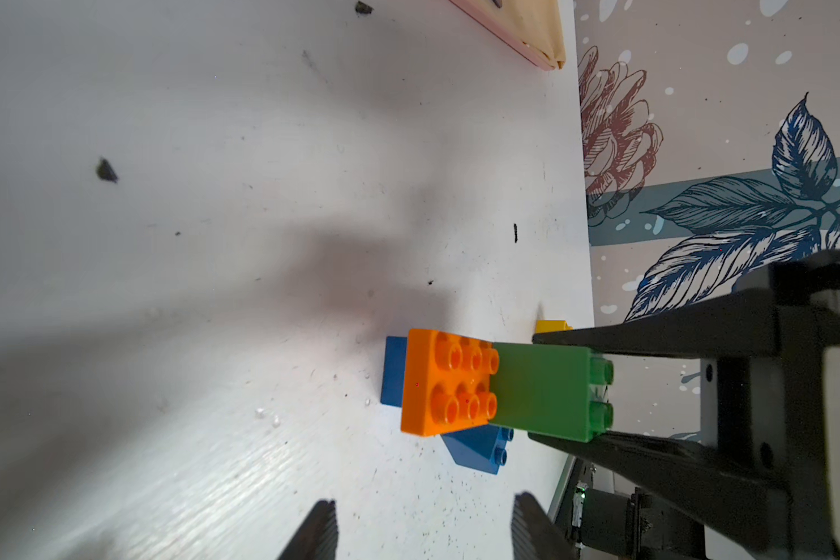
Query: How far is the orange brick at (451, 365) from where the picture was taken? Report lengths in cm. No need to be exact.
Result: 12 centimetres
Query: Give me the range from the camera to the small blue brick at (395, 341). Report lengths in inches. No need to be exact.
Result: 8 inches
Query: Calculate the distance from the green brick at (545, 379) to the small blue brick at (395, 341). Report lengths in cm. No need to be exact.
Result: 8 centimetres
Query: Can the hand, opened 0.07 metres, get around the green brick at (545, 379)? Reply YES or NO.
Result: YES
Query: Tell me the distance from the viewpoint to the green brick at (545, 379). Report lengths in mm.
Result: 145 millimetres
